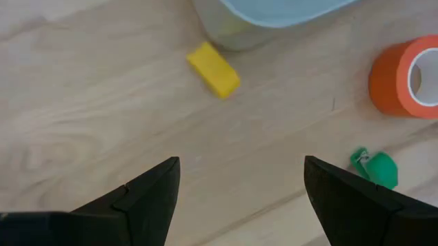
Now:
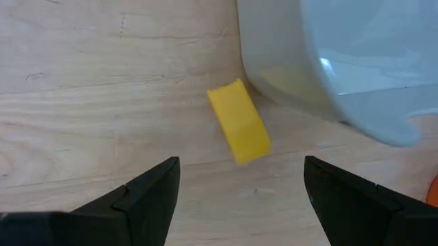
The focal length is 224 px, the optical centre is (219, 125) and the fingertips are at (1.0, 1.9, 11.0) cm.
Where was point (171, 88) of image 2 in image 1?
[161, 64]
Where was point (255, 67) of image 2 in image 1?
[213, 31]
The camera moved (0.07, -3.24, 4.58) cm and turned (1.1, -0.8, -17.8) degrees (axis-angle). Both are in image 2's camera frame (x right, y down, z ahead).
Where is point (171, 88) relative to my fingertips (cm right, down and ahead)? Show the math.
Same point in image 1: (161, 64)
Lens distortion: small
Corrected for the turn = (161, 64) rotated by (-1.1, 0.8, 17.8) degrees = (185, 55)
Shift in y = 55 - 88 = -33 px
Pixels from centre = 55 - 125 = -70 px
Depth = (focal length * move down - pixels from centre * move ahead) / shift = (224 * (-3.24) - (-70) * 4.58) / (-33) = (-725.76 - (-320.6)) / (-33) = -405.16 / (-33) = 12.3 cm
Right of the camera = (x - centre x) * depth / focal length = (171 - 219) * 12.3 / 224 = -2.6 cm
Down from the camera = (y - centre y) * depth / focal length = (88 - 125) * 12.3 / 224 = -2.0 cm
Offset = (right, down, depth) - fingertips = (-2.6, -2.0, 12.3) - (1.0, 1.9, 11.0) = (-3.6, -3.9, 1.3) cm
Between the fingers? no
